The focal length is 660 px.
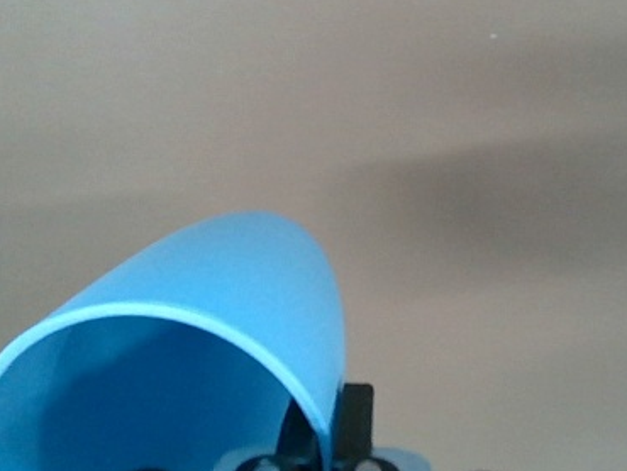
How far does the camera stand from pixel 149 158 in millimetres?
391

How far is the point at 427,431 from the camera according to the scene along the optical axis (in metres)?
0.450

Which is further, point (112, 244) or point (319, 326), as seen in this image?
point (112, 244)

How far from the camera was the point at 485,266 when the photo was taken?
1.302 feet

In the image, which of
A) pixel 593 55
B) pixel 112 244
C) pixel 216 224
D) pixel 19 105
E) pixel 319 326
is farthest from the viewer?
pixel 112 244

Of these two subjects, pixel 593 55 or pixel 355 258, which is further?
pixel 355 258

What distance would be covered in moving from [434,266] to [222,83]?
16.6 cm

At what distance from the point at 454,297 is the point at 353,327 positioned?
68mm

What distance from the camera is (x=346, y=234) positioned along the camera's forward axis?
1.304 ft

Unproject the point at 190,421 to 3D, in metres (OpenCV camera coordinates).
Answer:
(-0.037, 0.056, 0.210)

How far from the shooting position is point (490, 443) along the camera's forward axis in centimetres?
45.0

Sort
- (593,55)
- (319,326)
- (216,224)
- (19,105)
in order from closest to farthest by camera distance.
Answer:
(319,326) → (216,224) → (593,55) → (19,105)

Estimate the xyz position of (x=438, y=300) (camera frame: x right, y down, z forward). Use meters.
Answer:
(0.078, 0.040, 0.409)

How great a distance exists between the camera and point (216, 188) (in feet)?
1.293

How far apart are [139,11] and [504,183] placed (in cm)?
22.5

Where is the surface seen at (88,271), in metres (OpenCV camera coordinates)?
(-0.138, 0.022, 0.425)

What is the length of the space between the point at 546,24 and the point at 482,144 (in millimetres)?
75

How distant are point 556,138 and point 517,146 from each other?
0.89 inches

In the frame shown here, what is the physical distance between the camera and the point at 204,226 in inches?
10.79

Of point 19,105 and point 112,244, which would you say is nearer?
point 19,105

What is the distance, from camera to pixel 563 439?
17.44 inches

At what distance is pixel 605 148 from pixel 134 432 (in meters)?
0.293

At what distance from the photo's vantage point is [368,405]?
149mm
